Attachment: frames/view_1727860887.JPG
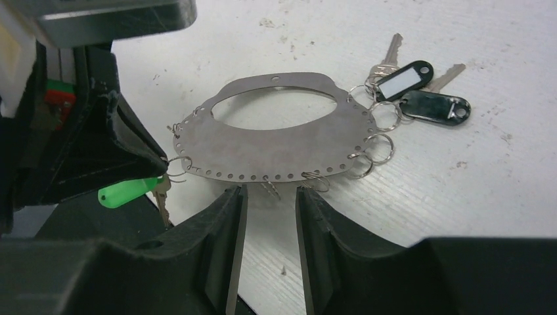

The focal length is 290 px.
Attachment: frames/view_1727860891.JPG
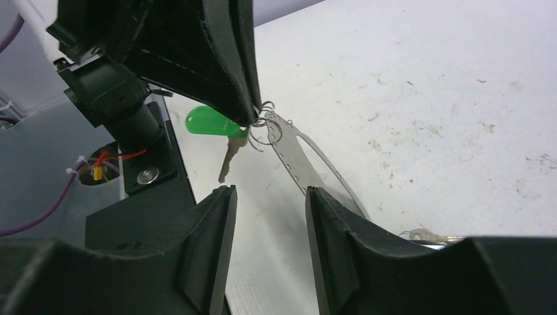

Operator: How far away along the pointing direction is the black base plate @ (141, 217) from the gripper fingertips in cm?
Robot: 8.1
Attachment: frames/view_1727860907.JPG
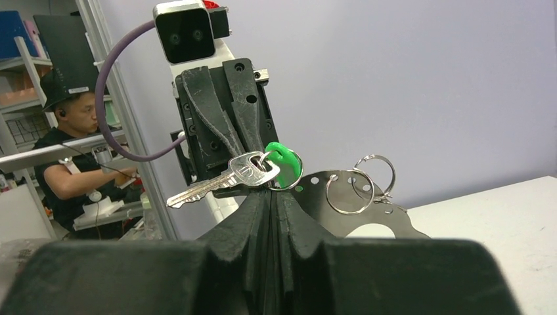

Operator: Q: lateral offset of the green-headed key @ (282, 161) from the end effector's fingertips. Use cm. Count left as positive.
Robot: -0.6
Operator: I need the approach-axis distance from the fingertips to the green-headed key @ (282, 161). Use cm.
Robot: 1.7
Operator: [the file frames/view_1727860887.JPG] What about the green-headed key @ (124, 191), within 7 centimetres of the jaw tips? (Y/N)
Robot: N
